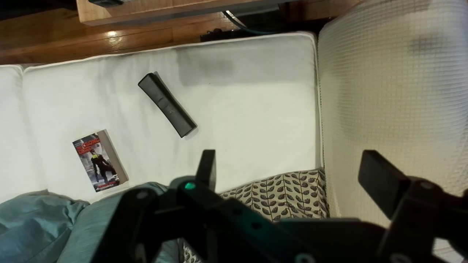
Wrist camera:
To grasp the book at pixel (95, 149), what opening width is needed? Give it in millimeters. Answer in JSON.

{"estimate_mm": 112}

